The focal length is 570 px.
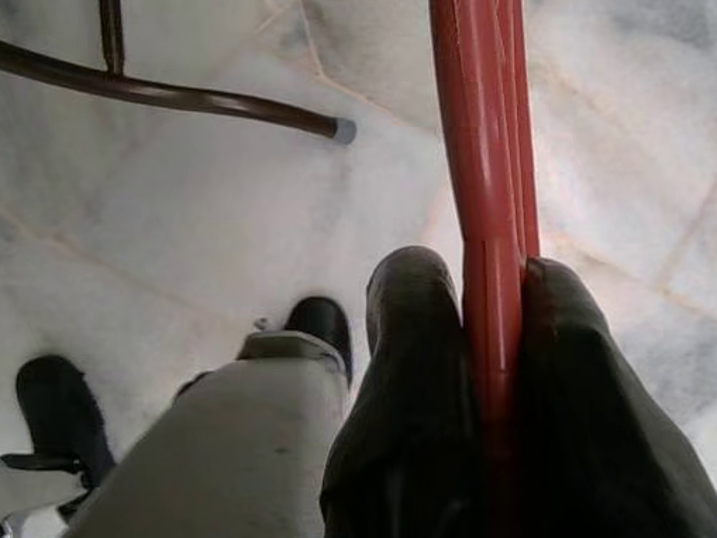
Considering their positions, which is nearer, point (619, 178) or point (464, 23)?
point (464, 23)

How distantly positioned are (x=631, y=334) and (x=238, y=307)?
0.43m

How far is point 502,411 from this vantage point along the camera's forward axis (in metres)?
0.07

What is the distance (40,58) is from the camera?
1.300 ft

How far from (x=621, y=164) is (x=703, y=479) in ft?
1.98

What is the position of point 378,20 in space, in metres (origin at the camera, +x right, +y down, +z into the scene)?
(0.021, -0.256, 0.584)

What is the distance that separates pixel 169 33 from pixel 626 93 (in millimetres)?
476

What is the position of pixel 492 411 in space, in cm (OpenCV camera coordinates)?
(1.6, 1.7, 6.7)

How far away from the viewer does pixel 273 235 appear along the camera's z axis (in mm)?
594

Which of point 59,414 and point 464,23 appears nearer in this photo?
point 464,23

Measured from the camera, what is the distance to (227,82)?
0.58 metres

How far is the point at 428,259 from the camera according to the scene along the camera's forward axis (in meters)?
0.09

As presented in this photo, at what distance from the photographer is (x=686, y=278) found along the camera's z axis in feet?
1.98

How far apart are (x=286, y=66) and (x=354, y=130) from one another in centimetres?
9.4

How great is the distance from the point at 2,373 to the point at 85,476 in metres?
0.15

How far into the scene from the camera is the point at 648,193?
0.60 m

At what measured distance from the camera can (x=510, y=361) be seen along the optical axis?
69 mm

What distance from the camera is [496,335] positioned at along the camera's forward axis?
70mm

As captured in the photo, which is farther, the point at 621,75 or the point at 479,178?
the point at 621,75

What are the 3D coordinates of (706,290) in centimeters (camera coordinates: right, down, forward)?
(38.8, 2.4, 60.4)

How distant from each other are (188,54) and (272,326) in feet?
0.94
